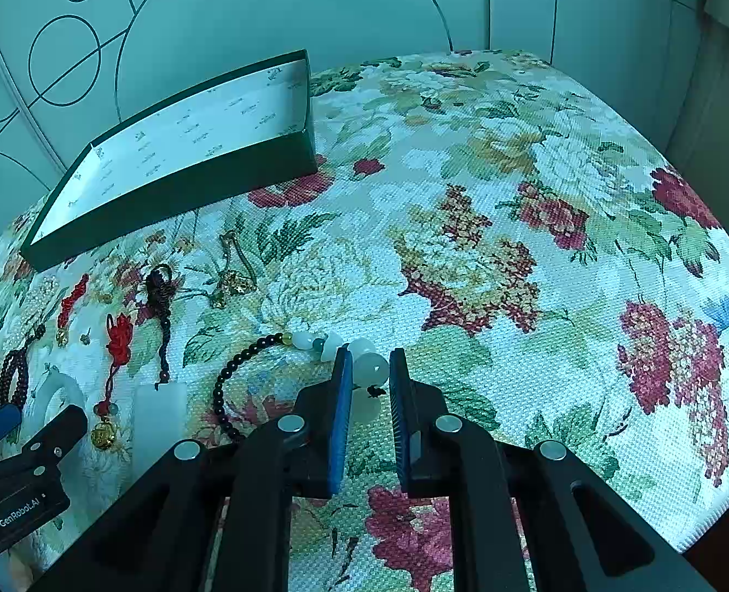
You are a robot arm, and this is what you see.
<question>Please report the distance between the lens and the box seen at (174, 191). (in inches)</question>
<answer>~8.2 inches</answer>
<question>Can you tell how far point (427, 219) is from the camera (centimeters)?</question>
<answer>~18.4 centimeters</answer>
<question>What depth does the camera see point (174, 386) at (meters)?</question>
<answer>~0.146 meters</answer>
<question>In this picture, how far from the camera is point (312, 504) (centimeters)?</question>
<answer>~11.5 centimeters</answer>
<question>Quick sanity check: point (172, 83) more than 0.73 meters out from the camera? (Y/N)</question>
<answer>N</answer>
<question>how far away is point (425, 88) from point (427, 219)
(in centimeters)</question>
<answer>~18.4 centimeters</answer>
